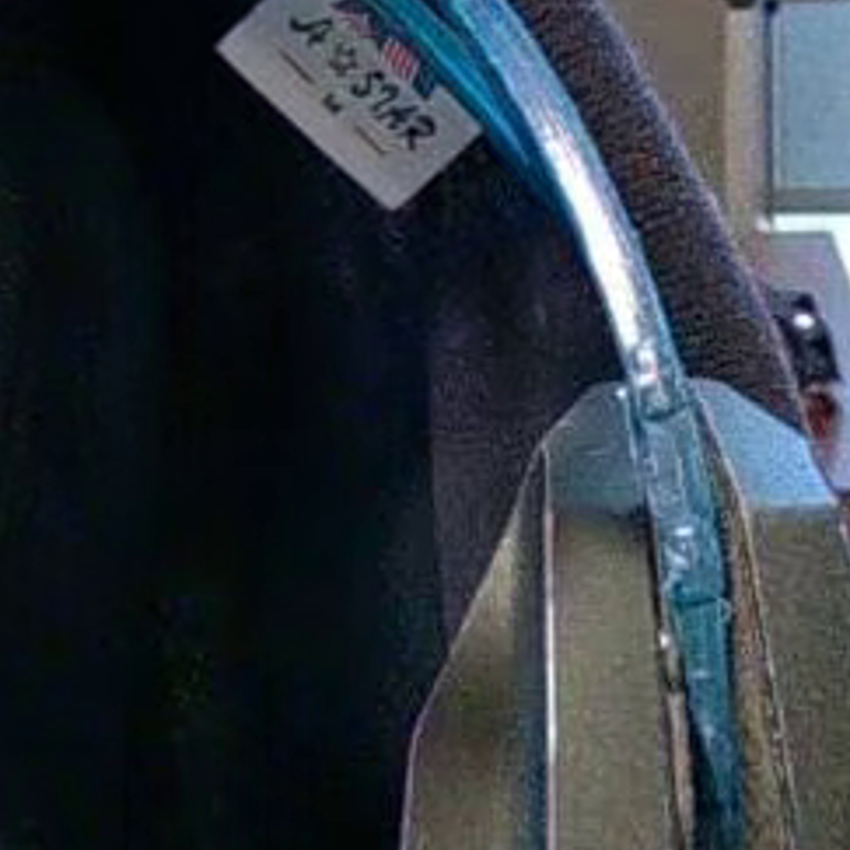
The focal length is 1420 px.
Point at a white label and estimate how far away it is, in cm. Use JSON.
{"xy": [355, 78], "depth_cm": 13.5}
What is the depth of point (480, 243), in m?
0.138
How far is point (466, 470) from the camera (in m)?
0.142
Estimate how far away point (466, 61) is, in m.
0.115
